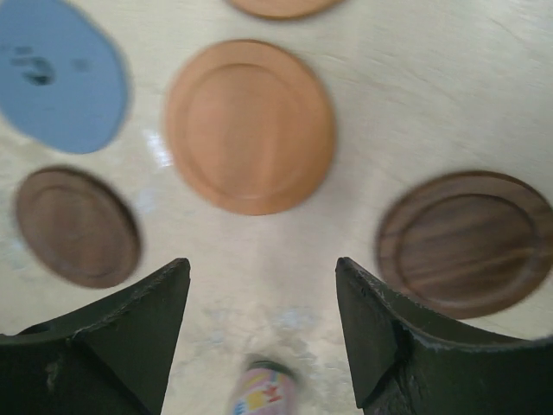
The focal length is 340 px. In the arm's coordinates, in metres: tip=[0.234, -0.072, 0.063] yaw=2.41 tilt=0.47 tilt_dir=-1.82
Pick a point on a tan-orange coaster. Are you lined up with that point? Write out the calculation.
Tan-orange coaster: at (251, 117)
Spot straight below the gripper: (286, 218)
Offset right in the image ≈ -0.017 m
Offset up in the image ≈ 0.057 m
Image right, in the arm's axes = (cos(yaw), sin(yaw)) = (cos(2.41), sin(2.41)) = (-0.744, 0.668)
Image up, in the arm's axes = (-sin(yaw), cos(yaw)) = (-0.668, -0.744)
Move = offset right × image right + offset up × image up = -0.017 × (-0.744, 0.668) + 0.057 × (-0.668, -0.744) = (-0.025, -0.054) m
New position = tip + move = (0.234, -0.072) + (-0.025, -0.054) = (0.209, -0.126) m
Distance to move = √((-0.025)² + (-0.054)²) = 0.060 m
Lined up (within 0.02 m)? 0.060 ≥ 0.02, so no
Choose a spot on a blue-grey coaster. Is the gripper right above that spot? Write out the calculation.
Blue-grey coaster: at (64, 90)
Spot straight below the gripper: (286, 218)
Offset right in the image ≈ -0.126 m
Offset up in the image ≈ 0.068 m
Image right, in the arm's axes = (cos(yaw), sin(yaw)) = (cos(2.41), sin(2.41)) = (-0.744, 0.668)
Image up, in the arm's axes = (-sin(yaw), cos(yaw)) = (-0.668, -0.744)
Move = offset right × image right + offset up × image up = -0.126 × (-0.744, 0.668) + 0.068 × (-0.668, -0.744) = (0.048, -0.135) m
New position = tip + move = (0.234, -0.072) + (0.048, -0.135) = (0.282, -0.207) m
Distance to move = √(0.048² + (-0.135)²) = 0.143 m
Lined up (within 0.02 m)? 0.143 ≥ 0.02, so no
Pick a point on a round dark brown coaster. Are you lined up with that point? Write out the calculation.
Round dark brown coaster: at (465, 242)
Spot straight below the gripper: (286, 218)
Offset right in the image ≈ 0.097 m
Offset up in the image ≈ -0.005 m
Image right, in the arm's axes = (cos(yaw), sin(yaw)) = (cos(2.41), sin(2.41)) = (-0.744, 0.668)
Image up, in the arm's axes = (-sin(yaw), cos(yaw)) = (-0.668, -0.744)
Move = offset right × image right + offset up × image up = 0.097 × (-0.744, 0.668) + (-0.005) × (-0.668, -0.744) = (-0.069, 0.069) m
New position = tip + move = (0.234, -0.072) + (-0.069, 0.069) = (0.165, -0.003) m
Distance to move = √((-0.069)² + 0.069²) = 0.098 m
Lined up (within 0.02 m)? 0.098 ≥ 0.02, so no
